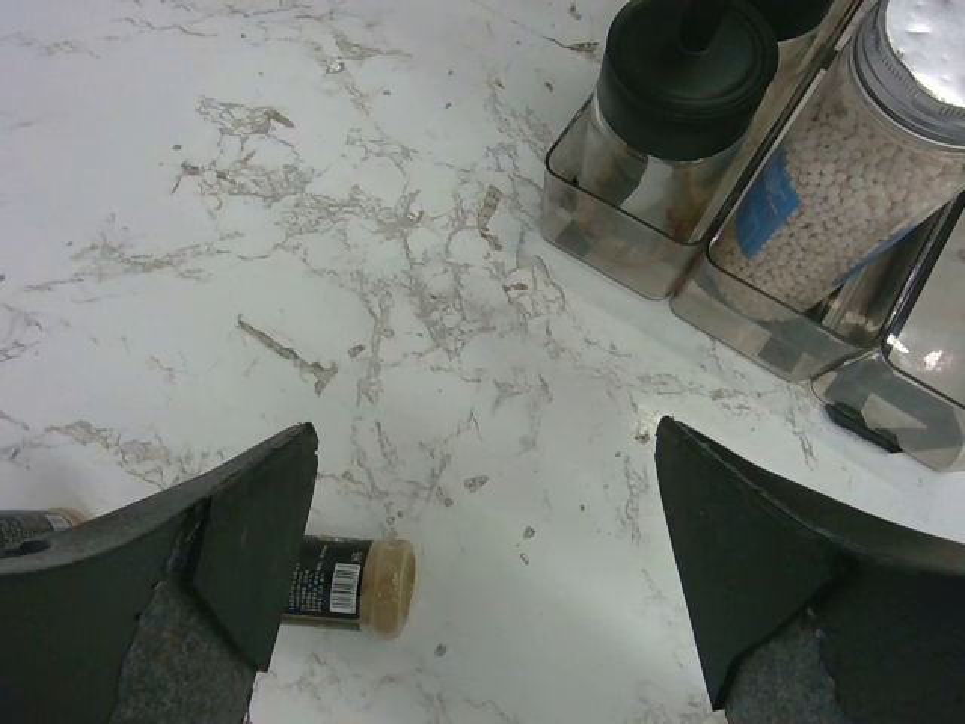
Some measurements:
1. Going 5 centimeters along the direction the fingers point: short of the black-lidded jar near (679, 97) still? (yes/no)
Yes
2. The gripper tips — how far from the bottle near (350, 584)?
12 centimeters
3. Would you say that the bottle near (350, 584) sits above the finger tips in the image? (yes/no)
No
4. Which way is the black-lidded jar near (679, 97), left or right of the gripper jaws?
Right
